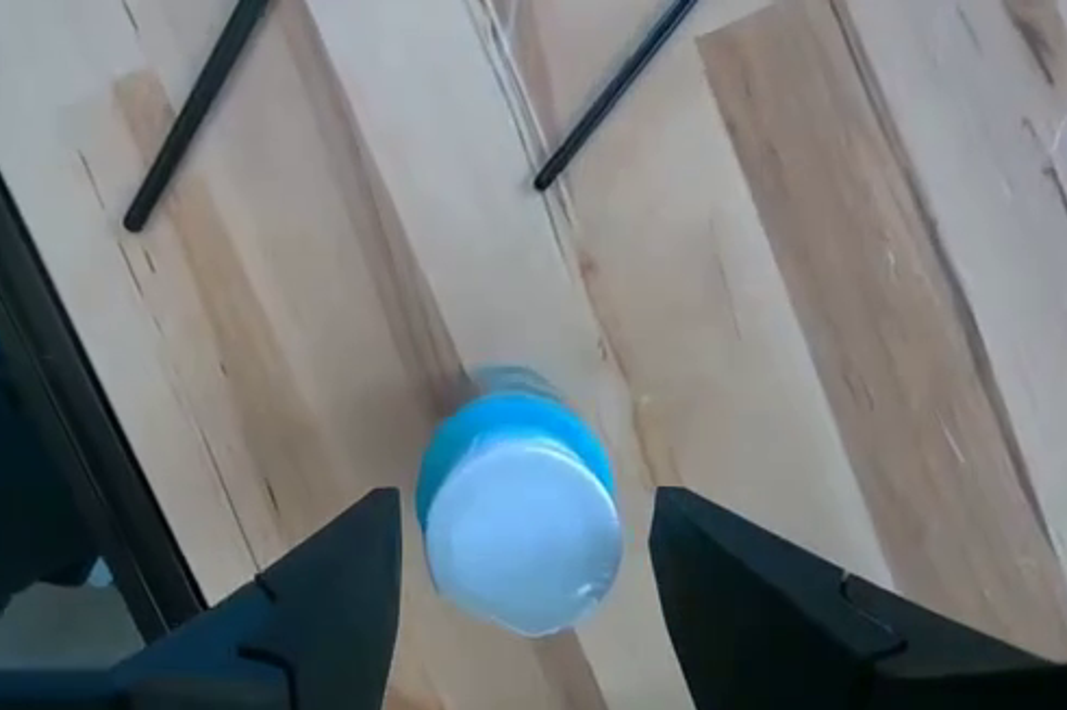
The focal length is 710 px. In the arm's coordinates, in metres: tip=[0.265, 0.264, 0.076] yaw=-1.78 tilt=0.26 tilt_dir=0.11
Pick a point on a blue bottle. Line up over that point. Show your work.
Blue bottle: pixel (513, 498)
Where the gripper would land: (538, 509)
Offset right in the picture ≈ -0.003 m
Offset up in the picture ≈ 0.005 m
Picture right, in the arm's axes = (cos(yaw), sin(yaw)) = (cos(-1.78), sin(-1.78)) = (-0.208, -0.978)
Picture up, in the arm's axes = (-sin(yaw), cos(yaw)) = (0.978, -0.208)
Move = offset right · picture right + offset up · picture up = -0.003 · (-0.208, -0.978) + 0.005 · (0.978, -0.208) = (0.006, 0.002) m
Goal = tip + move = (0.265, 0.264) + (0.006, 0.002) = (0.271, 0.266) m
Distance to move = √(0.006² + 0.002²) = 0.006 m
Lined up already (within 0.02 m)? 0.006 < 0.02, so yes
